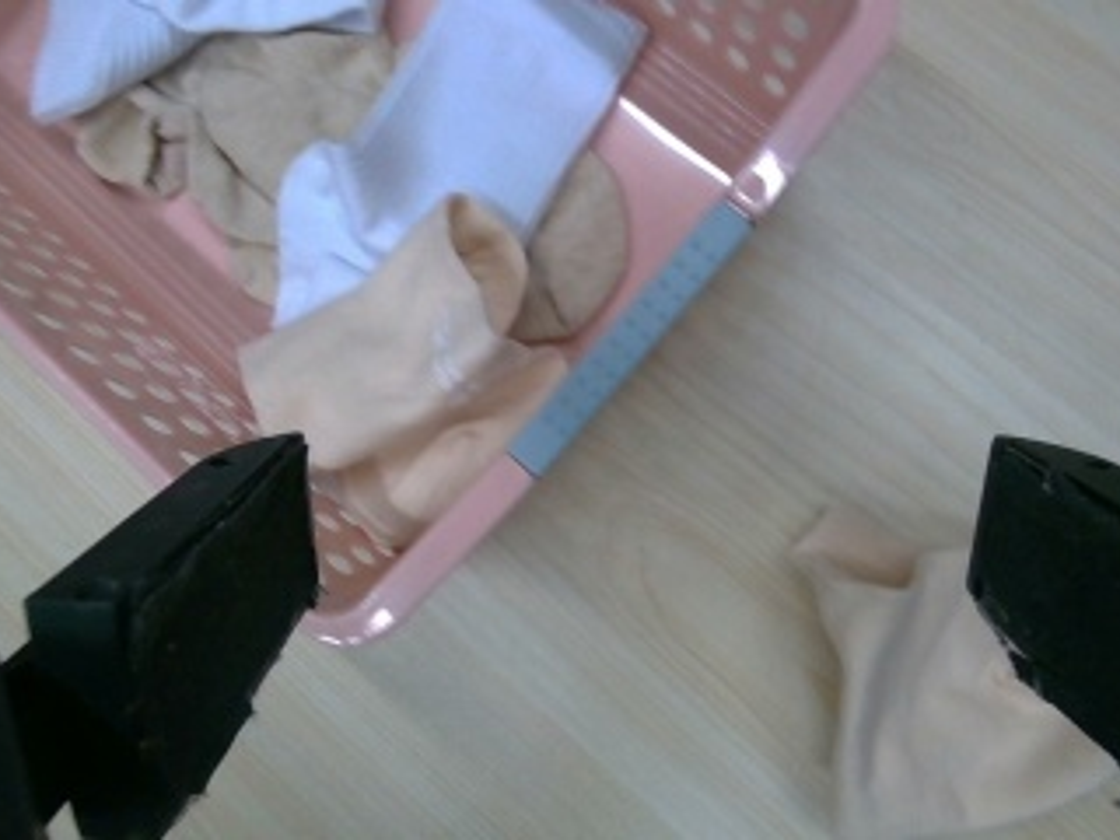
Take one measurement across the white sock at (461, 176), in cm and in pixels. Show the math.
True size: about 6.6 cm
Edges: (380, 101), (527, 236)
Size in the image = sqrt((527 - 380)^2 + (236 - 101)^2) = 200 px
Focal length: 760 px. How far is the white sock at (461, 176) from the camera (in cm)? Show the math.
Distance = focal length * true size / size in the image = 760 * 6.6 / 200 = 25.1 cm
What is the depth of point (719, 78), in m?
0.25
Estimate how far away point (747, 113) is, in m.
0.26
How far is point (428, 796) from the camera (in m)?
0.26
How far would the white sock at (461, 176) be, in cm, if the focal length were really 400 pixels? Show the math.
Distance = focal length * true size / size in the image = 400 * 6.6 / 200 = 13.2 cm
